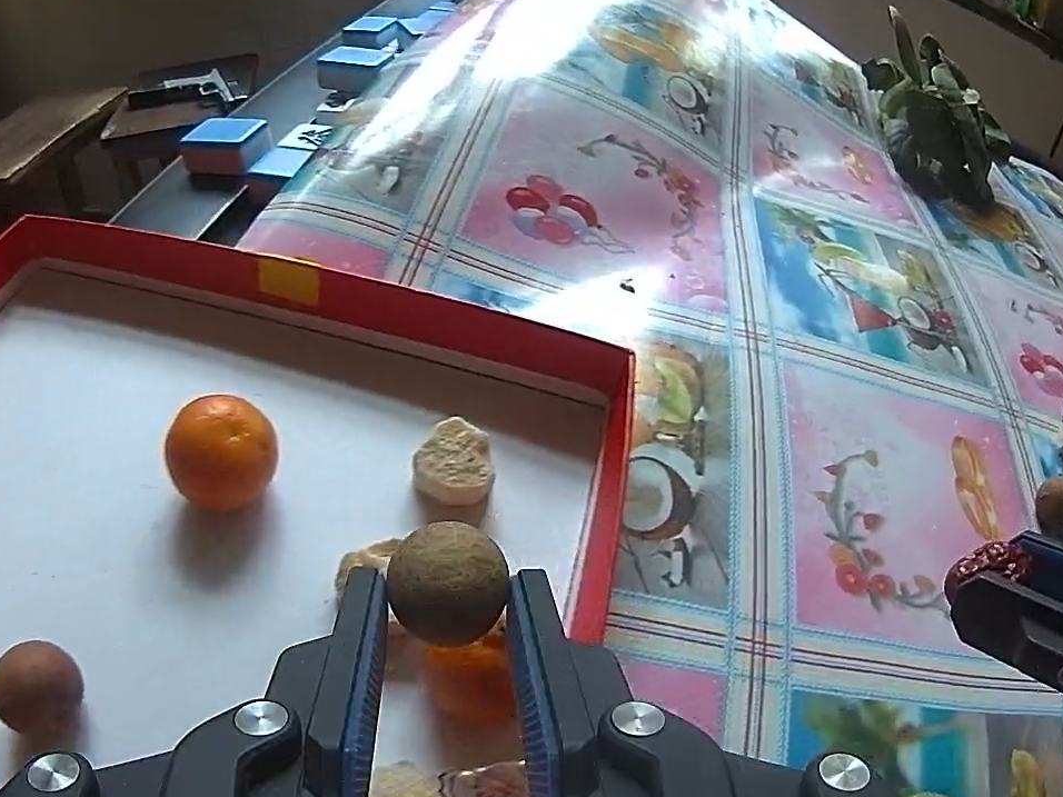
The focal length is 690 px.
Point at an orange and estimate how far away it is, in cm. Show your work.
Location: (221, 451)
Opposite edges: (221, 394), (221, 514)
Span in the image = 514 - 394 = 120 px
Real span ≈ 3.4 cm
Distance from the camera = focal length · real span / span in the image = 690 · 3.4 / 120 = 19.6 cm
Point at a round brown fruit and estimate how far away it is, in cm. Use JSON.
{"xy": [447, 585], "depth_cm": 11.4}
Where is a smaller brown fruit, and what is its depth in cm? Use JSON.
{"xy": [38, 685], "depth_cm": 13.9}
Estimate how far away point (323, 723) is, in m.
0.08
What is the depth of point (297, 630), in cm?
17.8
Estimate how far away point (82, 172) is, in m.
1.36
